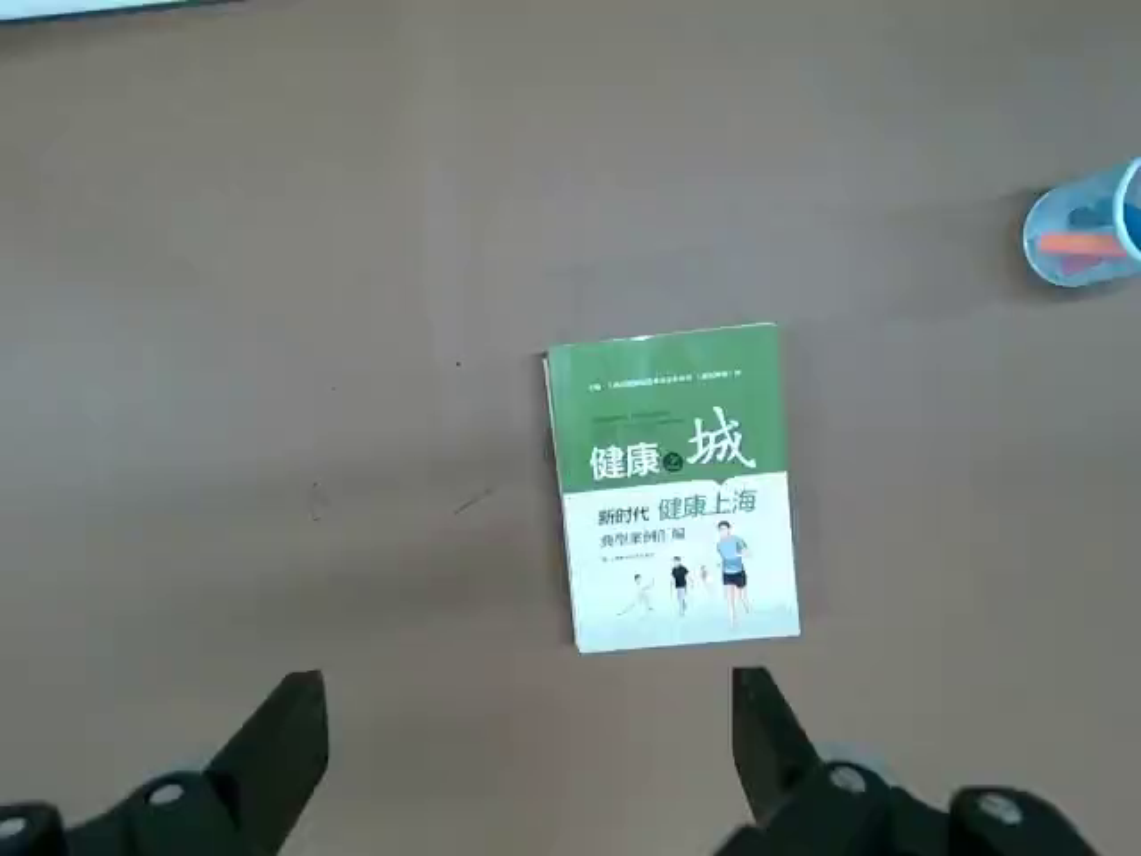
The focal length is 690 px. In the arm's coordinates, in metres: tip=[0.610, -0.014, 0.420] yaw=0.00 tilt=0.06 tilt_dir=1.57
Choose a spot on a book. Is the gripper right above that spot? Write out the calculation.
Book: at (667, 423)
Going straight down, the gripper lands at: (563, 474)
Error right in the image ≈ 0.079 m
Error up in the image ≈ 0.038 m
Image right, in the arm's axes = (cos(yaw), sin(yaw)) = (cos(0.00), sin(0.00)) = (1.000, 0.000)
Image up, in the arm's axes = (-sin(yaw), cos(yaw)) = (0.000, 1.000)
Move = error right × image right + error up × image up = 0.079 × (1.000, 0.000) + 0.038 × (0.000, 1.000) = (0.079, 0.038) m
New position = tip + move = (0.610, -0.014) + (0.079, 0.038) = (0.689, 0.024) m
Distance to move = √(0.079² + 0.038²) = 0.088 m
Lined up (within 0.02 m)? 0.088 ≥ 0.02, so no
